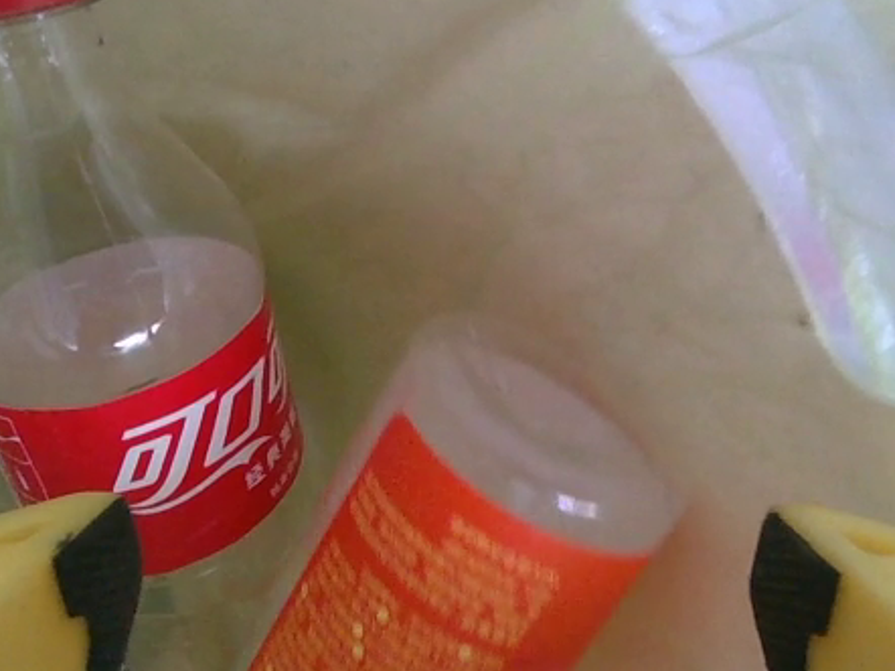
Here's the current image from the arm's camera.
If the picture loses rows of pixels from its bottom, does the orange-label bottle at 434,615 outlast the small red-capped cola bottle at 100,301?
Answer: No.
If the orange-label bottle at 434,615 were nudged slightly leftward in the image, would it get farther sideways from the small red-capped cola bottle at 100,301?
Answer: No.
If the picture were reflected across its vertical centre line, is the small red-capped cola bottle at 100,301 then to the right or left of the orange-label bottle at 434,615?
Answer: Right.
